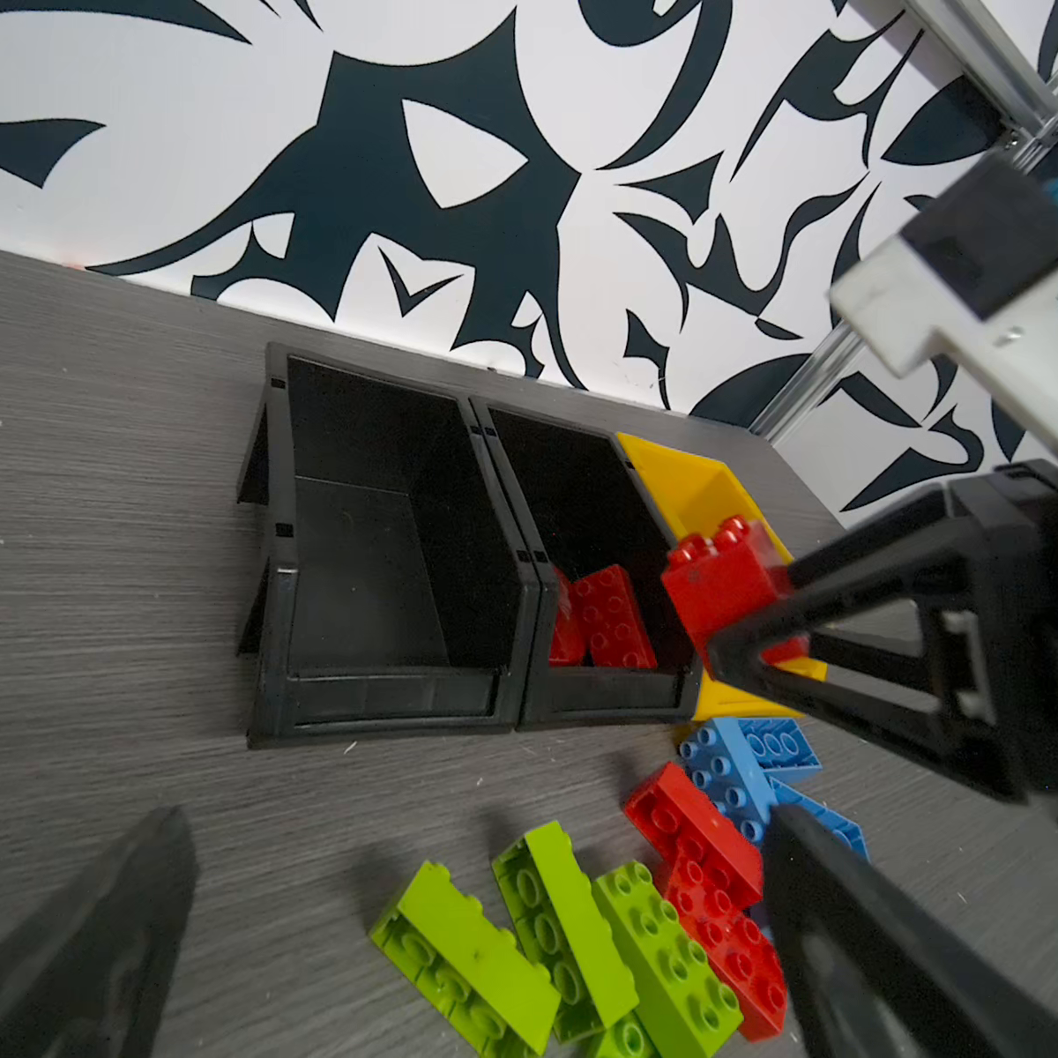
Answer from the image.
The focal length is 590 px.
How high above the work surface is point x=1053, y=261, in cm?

26.9 cm

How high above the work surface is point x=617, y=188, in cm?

18.6 cm

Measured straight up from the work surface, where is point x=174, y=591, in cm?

0.0 cm

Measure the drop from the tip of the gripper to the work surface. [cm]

16.2 cm

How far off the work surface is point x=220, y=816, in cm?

0.0 cm

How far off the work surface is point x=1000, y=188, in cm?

27.5 cm

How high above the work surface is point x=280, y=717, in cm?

3.3 cm

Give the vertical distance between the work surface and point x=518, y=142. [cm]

18.3 cm

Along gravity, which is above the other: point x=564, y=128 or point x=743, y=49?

point x=743, y=49

